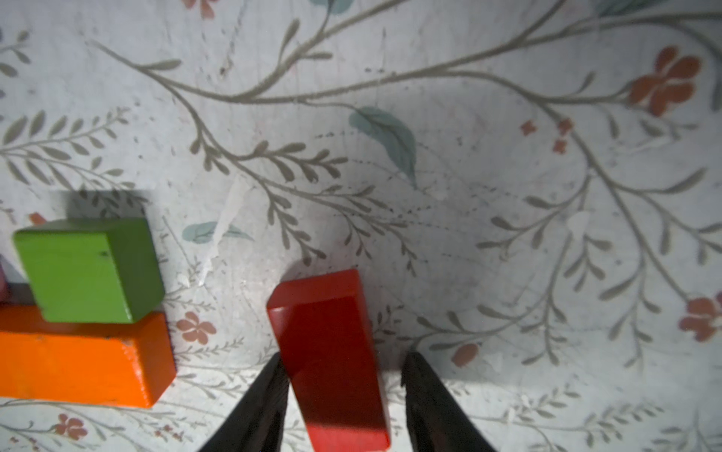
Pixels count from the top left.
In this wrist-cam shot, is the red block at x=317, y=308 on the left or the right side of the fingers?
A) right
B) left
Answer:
B
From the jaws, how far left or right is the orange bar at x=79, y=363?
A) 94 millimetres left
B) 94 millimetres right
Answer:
A
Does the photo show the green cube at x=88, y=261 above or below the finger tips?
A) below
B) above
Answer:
B
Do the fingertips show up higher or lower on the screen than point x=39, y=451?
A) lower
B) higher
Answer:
B
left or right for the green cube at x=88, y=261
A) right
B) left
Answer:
B
